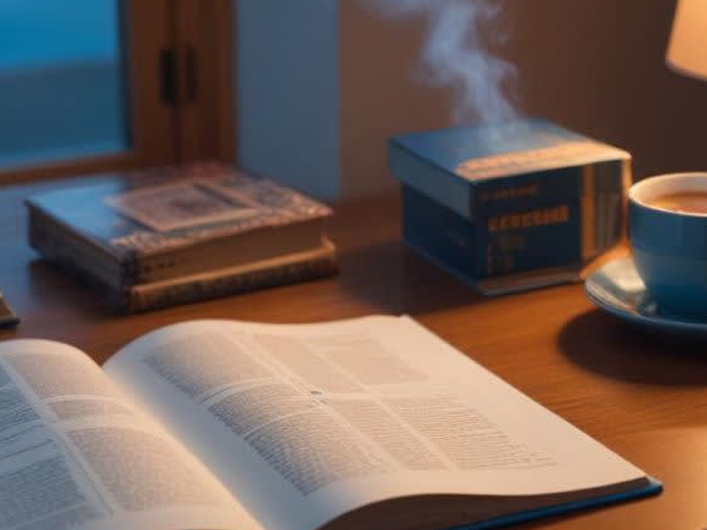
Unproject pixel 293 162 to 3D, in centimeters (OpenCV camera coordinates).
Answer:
(-7, -12, 159)

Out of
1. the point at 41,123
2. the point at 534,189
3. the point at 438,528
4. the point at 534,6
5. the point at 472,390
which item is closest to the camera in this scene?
the point at 438,528

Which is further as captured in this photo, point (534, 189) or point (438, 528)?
point (534, 189)

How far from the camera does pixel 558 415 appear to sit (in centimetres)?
93

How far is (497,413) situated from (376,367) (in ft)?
0.35

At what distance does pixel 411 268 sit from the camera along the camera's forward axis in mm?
1255

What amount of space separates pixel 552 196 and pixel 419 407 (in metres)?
0.34

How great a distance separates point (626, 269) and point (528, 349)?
165 mm

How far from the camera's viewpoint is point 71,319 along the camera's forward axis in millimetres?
1123

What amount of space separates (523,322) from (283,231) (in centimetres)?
23

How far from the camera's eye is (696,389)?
97cm

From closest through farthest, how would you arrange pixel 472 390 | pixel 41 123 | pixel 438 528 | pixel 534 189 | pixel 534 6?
pixel 438 528 < pixel 472 390 < pixel 534 189 < pixel 534 6 < pixel 41 123

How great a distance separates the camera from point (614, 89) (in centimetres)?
168

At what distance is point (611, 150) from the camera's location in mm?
1221

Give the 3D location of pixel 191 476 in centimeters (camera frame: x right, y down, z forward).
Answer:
(-9, 12, 77)

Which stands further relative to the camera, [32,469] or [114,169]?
[114,169]

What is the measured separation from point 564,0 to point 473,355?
674 mm

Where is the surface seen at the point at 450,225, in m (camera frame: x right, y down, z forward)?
(0.09, -0.03, 1.22)

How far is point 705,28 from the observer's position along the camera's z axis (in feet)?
4.17

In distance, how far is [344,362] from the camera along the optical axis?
98 centimetres

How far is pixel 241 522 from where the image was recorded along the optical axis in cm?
72

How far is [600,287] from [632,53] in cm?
63
